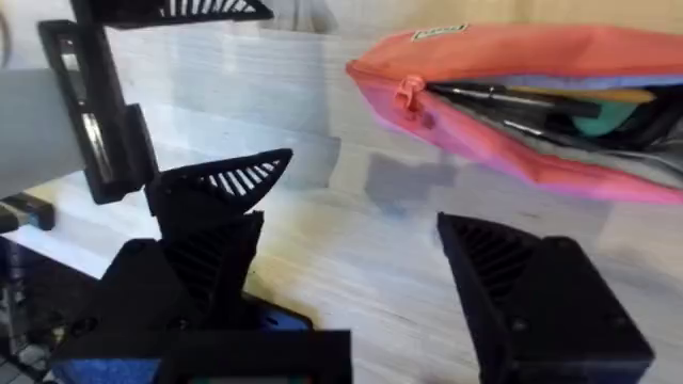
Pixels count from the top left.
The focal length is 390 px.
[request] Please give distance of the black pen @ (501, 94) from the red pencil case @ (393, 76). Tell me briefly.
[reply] approx 0.079m
